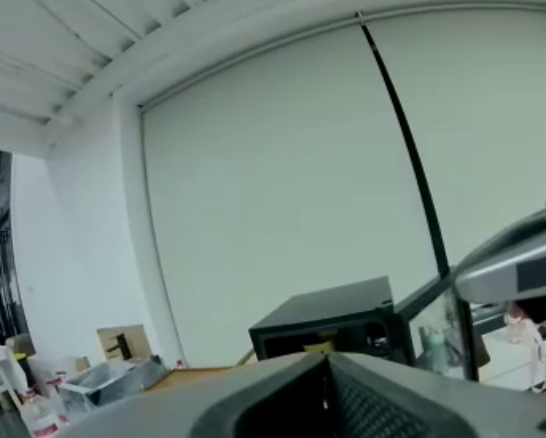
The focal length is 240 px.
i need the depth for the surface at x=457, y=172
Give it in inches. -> Estimated at 42.6 in.
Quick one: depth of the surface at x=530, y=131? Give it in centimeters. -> Roughly 92.1 cm from the viewpoint.
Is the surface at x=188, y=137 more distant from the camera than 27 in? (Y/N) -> Y
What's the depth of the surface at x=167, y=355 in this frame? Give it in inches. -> About 55.2 in.
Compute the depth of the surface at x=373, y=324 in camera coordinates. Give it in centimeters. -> Roughly 52.6 cm.
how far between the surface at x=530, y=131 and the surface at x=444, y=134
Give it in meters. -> Estimated: 0.611 m.
